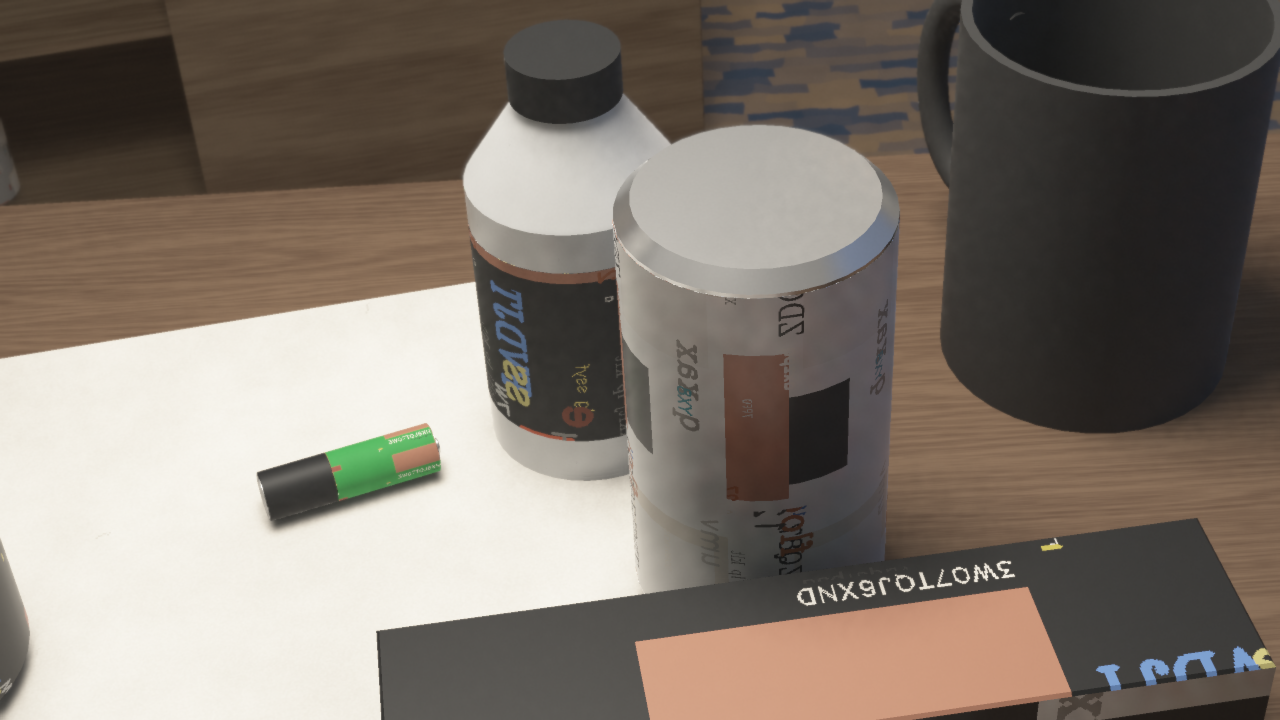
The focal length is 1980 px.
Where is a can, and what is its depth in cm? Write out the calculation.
Location: (756, 355)
Edge pixels: (750, 125), (779, 574)
Span in pixels = sqrt((779 - 750)**2 + (574 - 125)**2) = 450 px
Real span ~ 10.9 cm
Depth = focal length * real span / span in pixels = 1980 * 10.9 / 450 = 48.0 cm
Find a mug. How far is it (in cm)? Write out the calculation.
Location: (1096, 197)
Edge pixels: (947, 217), (1252, 217)
Span in pixels = 1252 - 947 = 305 px
Real span ~ 8.3 cm
Depth = focal length * real span / span in pixels = 1980 * 8.3 / 305 = 53.9 cm
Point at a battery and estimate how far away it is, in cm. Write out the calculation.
Location: (349, 471)
Edge pixels: (261, 497), (438, 444)
Span in pixels = sqrt((438 - 261)**2 + (497 - 444)**2) = 185 px
Real span ~ 5.1 cm
Depth = focal length * real span / span in pixels = 1980 * 5.1 / 185 = 54.6 cm
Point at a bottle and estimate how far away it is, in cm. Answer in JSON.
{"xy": [556, 249], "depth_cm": 51.1}
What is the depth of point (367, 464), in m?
0.553
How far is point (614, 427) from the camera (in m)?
0.550
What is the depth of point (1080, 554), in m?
0.475
